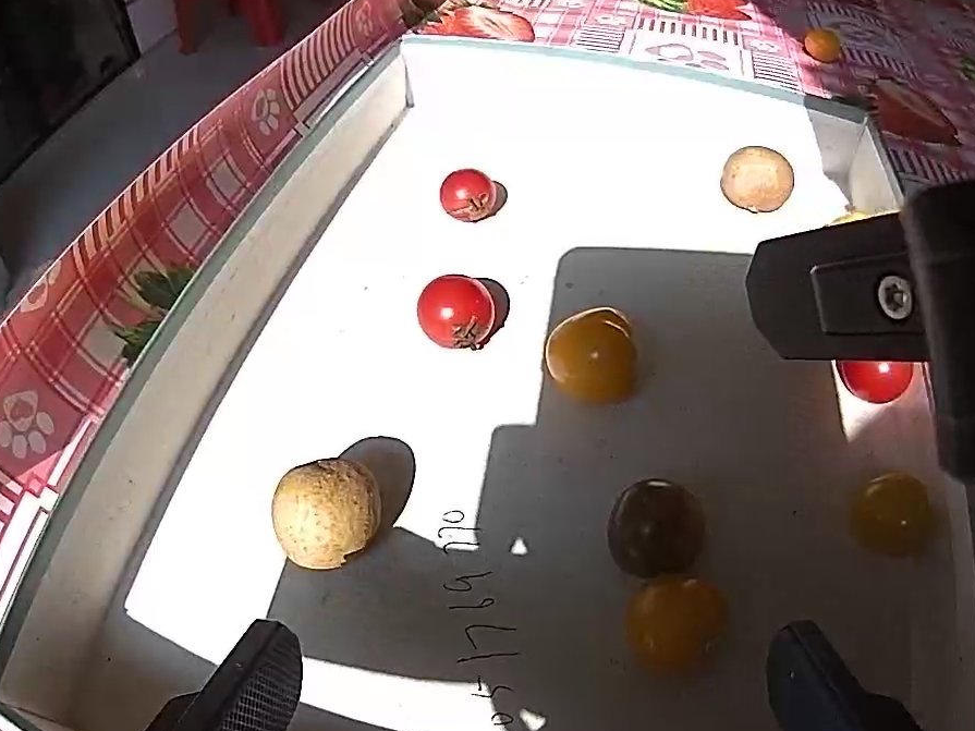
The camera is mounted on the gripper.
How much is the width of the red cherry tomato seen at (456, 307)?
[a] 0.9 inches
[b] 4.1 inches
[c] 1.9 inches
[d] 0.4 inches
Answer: a
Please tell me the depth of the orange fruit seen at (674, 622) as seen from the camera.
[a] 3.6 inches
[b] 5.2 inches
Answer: b
